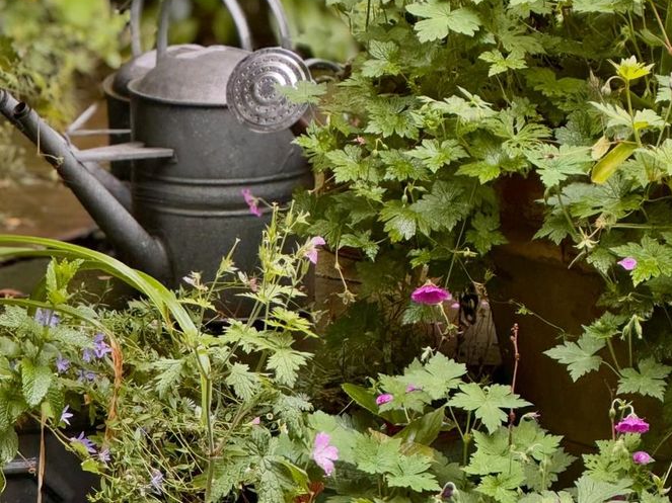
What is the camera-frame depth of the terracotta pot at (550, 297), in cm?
673.5
